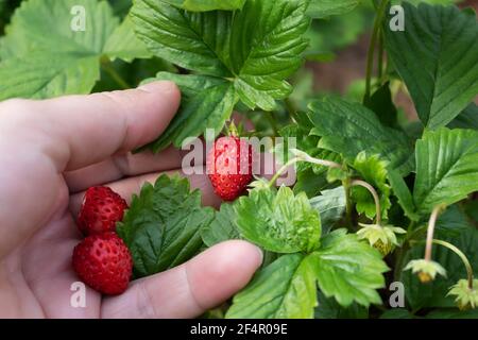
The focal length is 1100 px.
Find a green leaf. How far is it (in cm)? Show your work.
Pixel: (358, 133)
Edges: (309, 108), (412, 159)
Apparent span = √((412 − 309)² + (159 − 108)²) = 115 px
Real span ≈ 3.7 cm
Distance = focal length × real span ÷ apparent span = 1100 × 3.7 ÷ 115 = 35.4 cm
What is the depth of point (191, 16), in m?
0.364
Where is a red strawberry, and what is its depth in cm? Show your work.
Pixel: (229, 167)
Edges: (227, 200), (232, 137)
Apparent span = √((232 − 227)² + (200 − 137)²) = 63 px
Real span ≈ 2.1 cm
Distance = focal length × real span ÷ apparent span = 1100 × 2.1 ÷ 63 = 36.7 cm
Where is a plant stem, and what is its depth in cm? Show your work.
Pixel: (303, 158)
Edges: (269, 181), (339, 164)
Apparent span = √((339 − 269)² + (181 − 164)²) = 72 px
Real span ≈ 2.2 cm
Distance = focal length × real span ÷ apparent span = 1100 × 2.2 ÷ 72 = 33.6 cm
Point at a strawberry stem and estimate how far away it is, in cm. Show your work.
Pixel: (431, 230)
Edges: (425, 259), (439, 204)
Apparent span = √((439 − 425)² + (259 − 204)²) = 57 px
Real span ≈ 1.6 cm
Distance = focal length × real span ÷ apparent span = 1100 × 1.6 ÷ 57 = 30.9 cm
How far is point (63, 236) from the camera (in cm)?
36.7
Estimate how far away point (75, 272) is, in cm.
35.3
